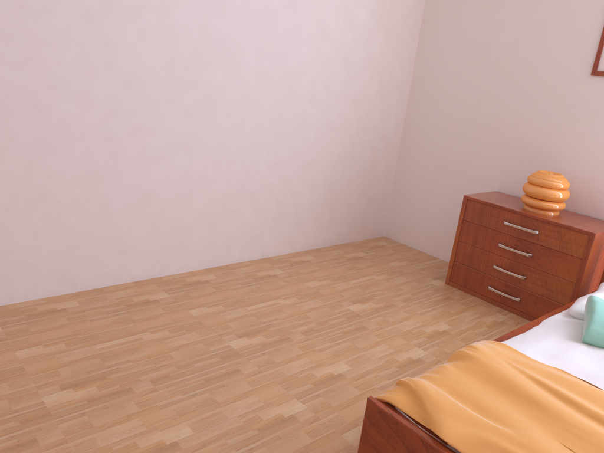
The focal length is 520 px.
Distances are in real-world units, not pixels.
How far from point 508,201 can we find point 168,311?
2.20 meters

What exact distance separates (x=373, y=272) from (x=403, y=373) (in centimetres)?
123

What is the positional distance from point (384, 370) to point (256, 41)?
196cm

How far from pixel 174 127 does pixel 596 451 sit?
93.5 inches

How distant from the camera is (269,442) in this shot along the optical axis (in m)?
1.85

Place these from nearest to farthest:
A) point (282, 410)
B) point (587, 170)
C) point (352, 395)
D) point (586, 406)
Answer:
point (586, 406)
point (282, 410)
point (352, 395)
point (587, 170)

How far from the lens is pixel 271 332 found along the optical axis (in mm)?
2604

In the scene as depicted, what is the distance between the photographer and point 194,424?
1.89 meters

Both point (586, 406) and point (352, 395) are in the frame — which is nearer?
point (586, 406)

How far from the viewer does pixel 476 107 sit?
3.68 m

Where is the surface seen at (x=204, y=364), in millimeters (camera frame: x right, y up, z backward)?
(-424, -598, -2270)

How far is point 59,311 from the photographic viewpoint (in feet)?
8.40

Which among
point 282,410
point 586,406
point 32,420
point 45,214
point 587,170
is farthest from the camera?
point 587,170

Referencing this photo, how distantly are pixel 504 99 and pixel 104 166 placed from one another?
2.58m

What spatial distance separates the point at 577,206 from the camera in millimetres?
3246

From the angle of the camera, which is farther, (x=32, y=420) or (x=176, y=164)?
(x=176, y=164)

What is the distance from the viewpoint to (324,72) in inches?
136

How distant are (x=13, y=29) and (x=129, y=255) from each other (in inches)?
48.8

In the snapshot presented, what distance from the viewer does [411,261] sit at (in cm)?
390

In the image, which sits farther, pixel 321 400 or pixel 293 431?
pixel 321 400

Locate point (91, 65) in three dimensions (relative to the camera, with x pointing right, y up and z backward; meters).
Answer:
(-1.00, 0.77, -2.48)

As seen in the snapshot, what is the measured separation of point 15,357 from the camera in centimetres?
215

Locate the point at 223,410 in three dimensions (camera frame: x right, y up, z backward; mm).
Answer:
(-299, -700, -1986)
